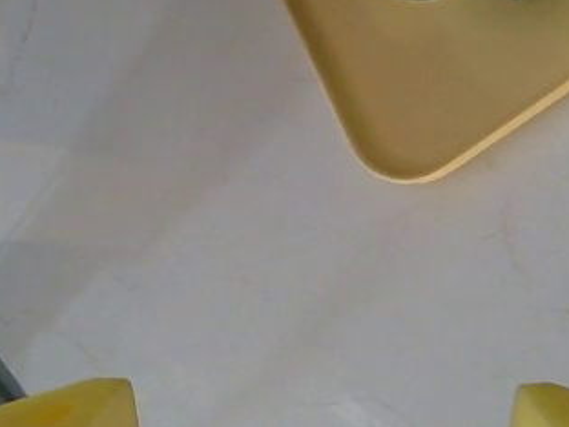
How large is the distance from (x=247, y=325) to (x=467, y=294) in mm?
117

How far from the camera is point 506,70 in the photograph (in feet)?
0.904

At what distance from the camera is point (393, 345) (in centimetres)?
30.1

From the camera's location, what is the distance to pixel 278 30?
14.14 inches

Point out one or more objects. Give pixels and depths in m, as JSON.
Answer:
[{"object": "tray", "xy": [465, 101], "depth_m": 0.285}]

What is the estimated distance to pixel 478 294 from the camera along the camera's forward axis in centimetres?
27.8

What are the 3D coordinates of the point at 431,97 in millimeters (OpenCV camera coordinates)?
(62, -49, 296)

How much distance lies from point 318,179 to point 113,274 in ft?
0.505

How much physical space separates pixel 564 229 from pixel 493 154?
4.1 centimetres

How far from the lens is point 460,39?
0.950ft

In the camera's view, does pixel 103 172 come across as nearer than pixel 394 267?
No

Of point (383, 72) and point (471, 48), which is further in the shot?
point (383, 72)

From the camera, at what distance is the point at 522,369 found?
26.5 centimetres

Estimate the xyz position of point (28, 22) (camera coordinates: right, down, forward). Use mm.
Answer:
(-186, -139, 518)

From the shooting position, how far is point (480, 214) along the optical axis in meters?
0.281

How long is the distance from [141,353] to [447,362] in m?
0.184

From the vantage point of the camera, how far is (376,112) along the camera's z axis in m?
0.312

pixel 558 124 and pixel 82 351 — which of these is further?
pixel 82 351
